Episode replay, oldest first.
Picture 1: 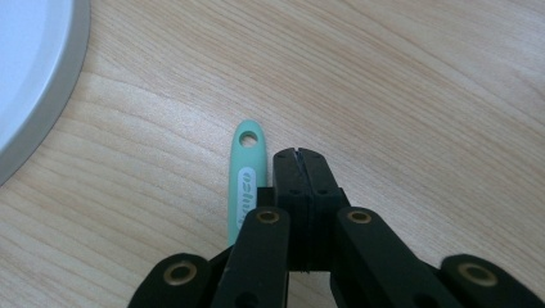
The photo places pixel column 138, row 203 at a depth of 11.4 cm.
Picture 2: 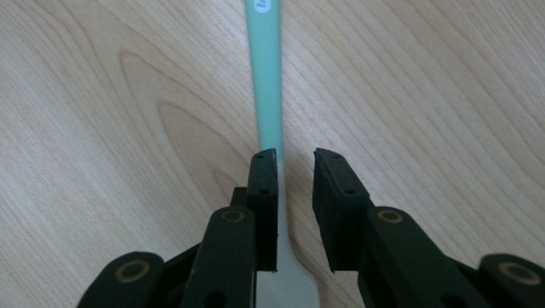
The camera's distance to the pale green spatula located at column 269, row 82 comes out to 12.3 cm.
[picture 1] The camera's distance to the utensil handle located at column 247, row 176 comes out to 11.0 cm.
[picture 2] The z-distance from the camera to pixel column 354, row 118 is 12.7 cm.
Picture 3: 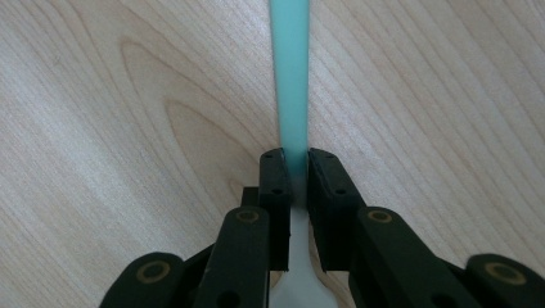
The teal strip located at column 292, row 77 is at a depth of 9.6 cm.
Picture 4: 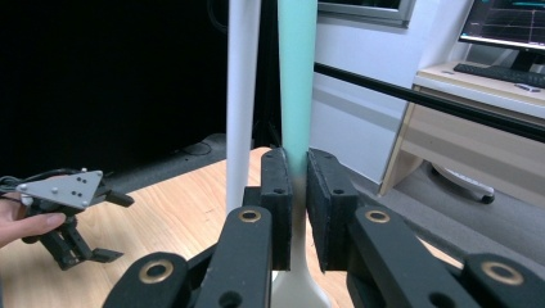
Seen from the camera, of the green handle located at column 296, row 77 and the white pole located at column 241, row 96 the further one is the white pole.
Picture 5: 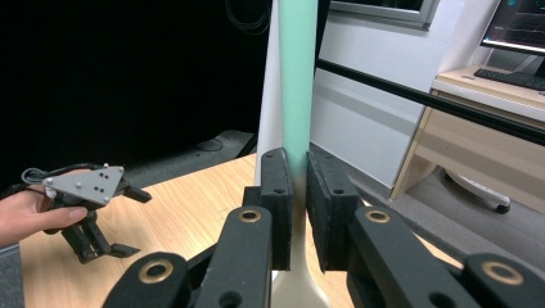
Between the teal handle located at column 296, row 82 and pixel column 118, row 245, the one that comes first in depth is the teal handle located at column 296, row 82.
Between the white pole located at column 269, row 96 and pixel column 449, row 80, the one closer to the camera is the white pole located at column 269, row 96.
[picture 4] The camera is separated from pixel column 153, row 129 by 156.9 cm.
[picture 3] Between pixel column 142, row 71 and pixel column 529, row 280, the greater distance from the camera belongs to pixel column 142, row 71.
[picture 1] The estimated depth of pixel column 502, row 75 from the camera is 13.0 cm.
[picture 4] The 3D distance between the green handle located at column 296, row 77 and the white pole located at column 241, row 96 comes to 11.0 cm.
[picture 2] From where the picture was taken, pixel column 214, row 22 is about 12.6 cm away.
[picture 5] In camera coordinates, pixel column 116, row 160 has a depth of 148.5 cm.
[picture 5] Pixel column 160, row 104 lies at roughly 149.7 cm from the camera.
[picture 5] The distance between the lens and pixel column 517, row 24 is 130.0 cm.
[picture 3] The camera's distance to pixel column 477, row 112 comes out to 11.1 cm.
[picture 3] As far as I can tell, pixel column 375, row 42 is 10.8 cm from the camera.
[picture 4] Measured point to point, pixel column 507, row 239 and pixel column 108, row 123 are 210.3 cm apart.
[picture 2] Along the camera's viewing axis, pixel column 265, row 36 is 12.2 cm out.
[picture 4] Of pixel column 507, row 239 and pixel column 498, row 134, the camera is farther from pixel column 507, row 239.
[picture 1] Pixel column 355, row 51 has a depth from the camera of 13.3 cm.
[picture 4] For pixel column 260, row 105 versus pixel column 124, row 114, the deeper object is pixel column 260, row 105.
